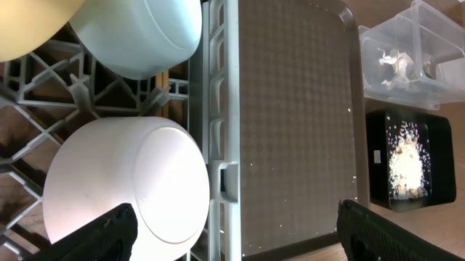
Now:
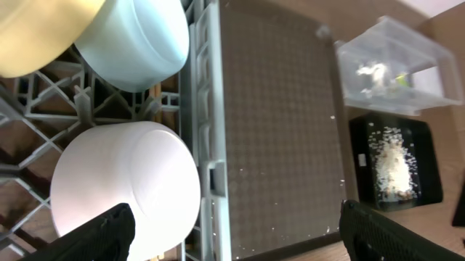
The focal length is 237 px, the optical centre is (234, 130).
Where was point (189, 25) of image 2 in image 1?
[203, 3]
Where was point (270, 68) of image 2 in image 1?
[287, 54]
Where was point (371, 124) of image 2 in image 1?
[388, 118]
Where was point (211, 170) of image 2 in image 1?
[222, 170]
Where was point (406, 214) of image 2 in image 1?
[417, 212]
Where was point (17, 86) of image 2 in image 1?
[8, 68]
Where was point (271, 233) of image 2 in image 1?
[279, 230]
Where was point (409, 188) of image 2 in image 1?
[420, 185]
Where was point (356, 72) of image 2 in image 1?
[378, 60]
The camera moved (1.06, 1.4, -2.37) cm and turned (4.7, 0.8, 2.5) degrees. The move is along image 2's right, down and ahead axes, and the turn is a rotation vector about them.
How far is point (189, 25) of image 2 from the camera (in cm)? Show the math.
Match in image 1: (203, 3)
Lens distortion: small
With the camera's turn undone = (203, 3) rotated by (-4.7, -0.8, -2.5) degrees = (196, 28)
Parallax in x = 196 - 189 = 7 px, too small to triangulate
Depth ≈ 27.6 cm
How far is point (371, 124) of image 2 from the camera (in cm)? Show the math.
Match in image 1: (388, 118)
Lens distortion: small
With the camera's turn undone = (388, 118) rotated by (-4.7, -0.8, -2.5) degrees = (383, 131)
Parallax in x = 383 - 371 = 12 px
Pixels from centre = 383 - 234 = 149 px
Depth = (focal length · move right - pixels from centre · move ahead) / parallax = (237 · 1.06 - 149 · (-2.37)) / 12 = (251.22 - (-353.13)) / 12 = 604.35 / 12 = 50.4 cm
